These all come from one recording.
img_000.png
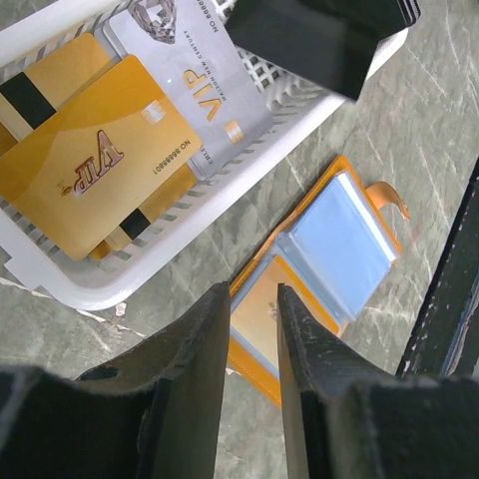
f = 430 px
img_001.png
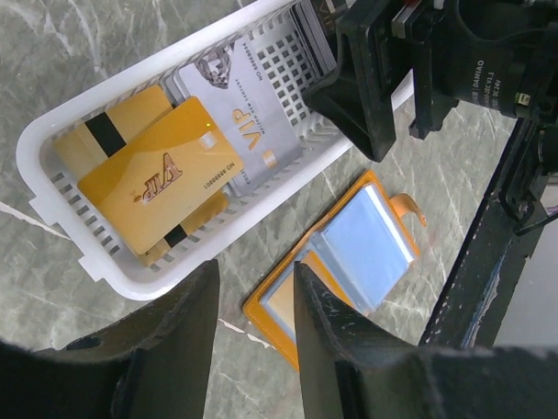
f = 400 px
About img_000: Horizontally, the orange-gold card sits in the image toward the left.
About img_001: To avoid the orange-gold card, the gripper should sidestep right.
